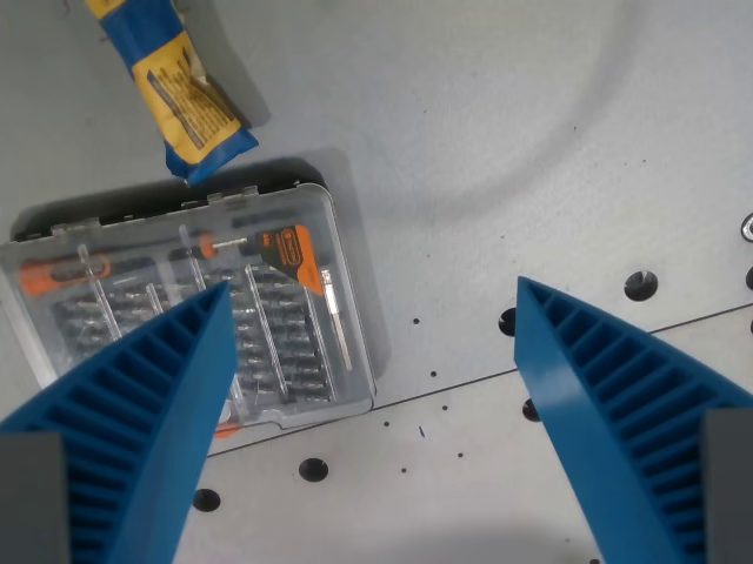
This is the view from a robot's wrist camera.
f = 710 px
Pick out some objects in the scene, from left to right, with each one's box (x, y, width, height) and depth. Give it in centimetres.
1. clear plastic screwdriver set: [0, 183, 374, 253], 35.9 cm
2. yellow blue snack bar: [87, 0, 171, 184], 31.9 cm

